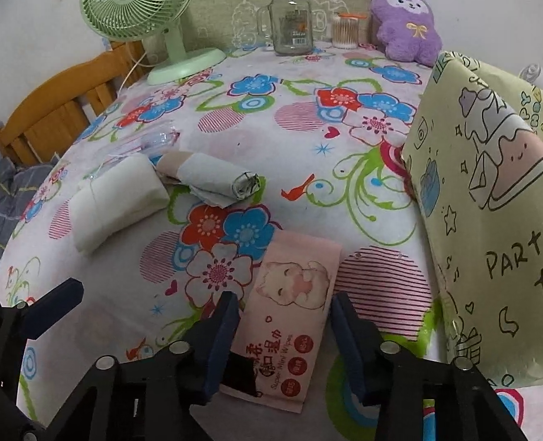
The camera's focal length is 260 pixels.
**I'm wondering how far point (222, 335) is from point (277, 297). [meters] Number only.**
0.038

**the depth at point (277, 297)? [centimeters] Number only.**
11.9

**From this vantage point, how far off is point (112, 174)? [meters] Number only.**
0.184

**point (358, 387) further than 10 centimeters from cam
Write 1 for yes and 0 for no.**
0

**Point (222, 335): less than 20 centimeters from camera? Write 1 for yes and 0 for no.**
1

